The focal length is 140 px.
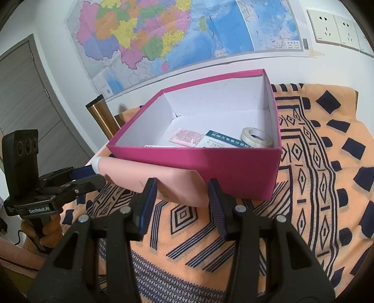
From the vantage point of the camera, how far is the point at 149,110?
0.367 meters

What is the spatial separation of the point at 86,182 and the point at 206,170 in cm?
14.7

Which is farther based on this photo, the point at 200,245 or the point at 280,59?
the point at 280,59

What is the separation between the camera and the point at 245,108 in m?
0.336

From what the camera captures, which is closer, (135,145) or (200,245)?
(200,245)

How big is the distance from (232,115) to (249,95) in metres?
0.070

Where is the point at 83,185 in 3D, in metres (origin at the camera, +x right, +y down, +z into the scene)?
(-0.114, 0.045, 0.135)

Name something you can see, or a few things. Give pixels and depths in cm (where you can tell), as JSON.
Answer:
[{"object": "smaller pink tube", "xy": [156, 175]}, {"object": "tape roll", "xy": [257, 137]}, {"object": "orange patterned cloth", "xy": [316, 187]}, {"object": "teal carton", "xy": [217, 141], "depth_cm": 21.7}, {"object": "box", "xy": [234, 167], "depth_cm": 14.5}]

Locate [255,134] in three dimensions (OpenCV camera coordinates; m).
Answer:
(0.137, -0.022, 0.241)

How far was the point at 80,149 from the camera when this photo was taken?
122.7 centimetres

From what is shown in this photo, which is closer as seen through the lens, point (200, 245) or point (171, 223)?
point (200, 245)

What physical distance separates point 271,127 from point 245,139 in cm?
10.1

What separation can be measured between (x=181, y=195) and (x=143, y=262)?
14.1 centimetres

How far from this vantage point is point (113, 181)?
0.169m

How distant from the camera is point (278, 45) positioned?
21.7 centimetres

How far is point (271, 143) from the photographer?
202mm

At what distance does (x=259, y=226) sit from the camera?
62mm

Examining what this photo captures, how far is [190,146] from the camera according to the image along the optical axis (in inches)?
11.50
